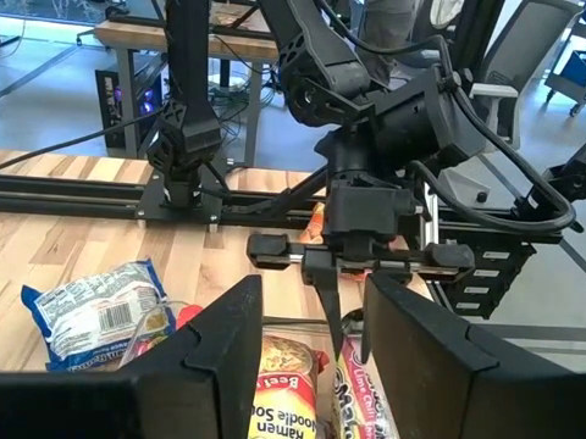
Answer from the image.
the packet at (87, 312) horizontal side vs hand: left
the packet at (87, 312) depth estimate (centimeters): 40.0
Fingers up or down in cam image for the packet at (87, 312): down
